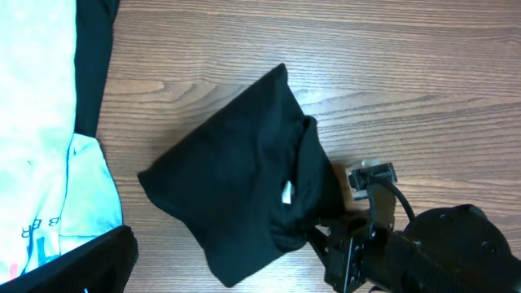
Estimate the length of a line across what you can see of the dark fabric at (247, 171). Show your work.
Physical span ≈ 20.2 cm
Endpoints: (207, 120), (304, 244)
Apparent span = √((304 - 207)² + (244 - 120)²) = 157 px
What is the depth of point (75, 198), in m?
0.32
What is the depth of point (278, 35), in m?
0.35
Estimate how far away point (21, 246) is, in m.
0.29
